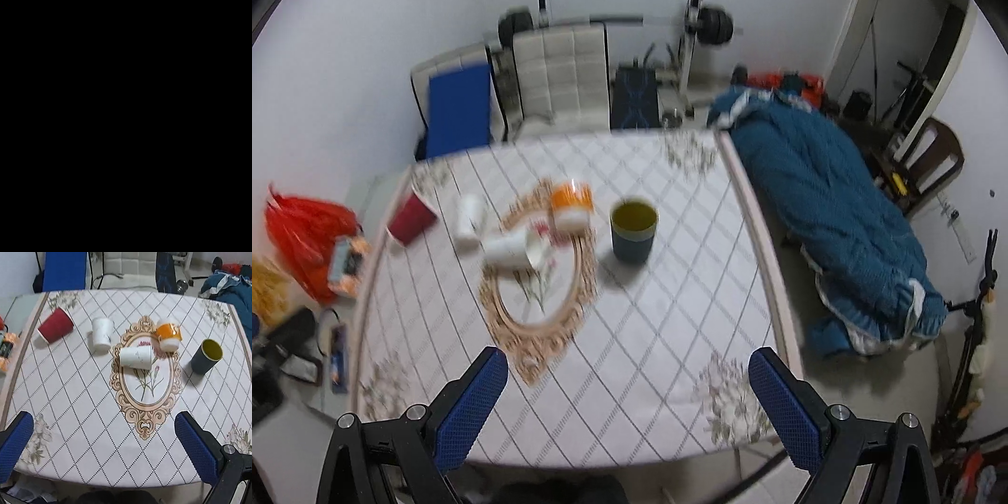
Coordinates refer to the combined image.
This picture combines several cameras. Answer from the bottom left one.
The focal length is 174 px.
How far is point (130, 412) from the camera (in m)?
0.456
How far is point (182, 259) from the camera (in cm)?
186.8
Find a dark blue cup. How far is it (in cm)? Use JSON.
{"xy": [206, 356], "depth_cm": 40.4}
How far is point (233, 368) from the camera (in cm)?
48.9
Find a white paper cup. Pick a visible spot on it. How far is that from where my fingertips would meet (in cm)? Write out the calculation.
Where the fingertips would meet: at (102, 406), depth ≈ 13.1 cm
White paper cup: at (135, 356), depth ≈ 46.8 cm
Ahead = object depth - fingertip depth = 46.8 - 13.1 = 33.7 cm
Right of the fingertips ≈ 8.8 cm
Down from the fingertips ≈ -4.7 cm
Distance = sqrt(ahead^2 + right^2 + down^2) = sqrt(33.7^2 + 8.8^2 + (-4.7)^2) = 35.1 cm
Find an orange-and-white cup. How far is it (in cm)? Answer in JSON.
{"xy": [169, 335], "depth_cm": 48.9}
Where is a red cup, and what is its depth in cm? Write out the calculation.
Location: (55, 328)
Opposite edges: (43, 337), (68, 316)
Span in pixels = sqrt((68 - 43)^2 + (337 - 316)^2) = 33 px
Physical span ≈ 10.5 cm
Distance from the camera = focal length * physical span / span in pixels = 174 * 10.5 / 33 = 55.4 cm
